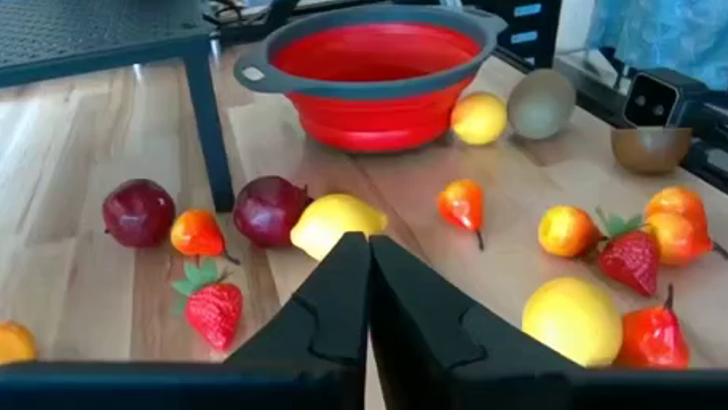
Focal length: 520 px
Q: Tell me the distance from the camera to point 406,86. Answer in mm. A rough figure will do. Number only.
A: 370
Q: Tell me the distance from the camera to point 490,270. Answer in mm. A rough figure will do. Number only.
A: 330
Q: Tell me the distance from the camera to point 543,353. Answer in mm. A rough figure will do. Number only.
A: 64
Q: Tell me the distance from the camera to point 286,157. Answer in mm. A rough figure will do. Number only.
A: 452
Q: Tell me the distance from the camera to point 157,85. Answer in mm. A rough figure will do. Number only.
A: 607
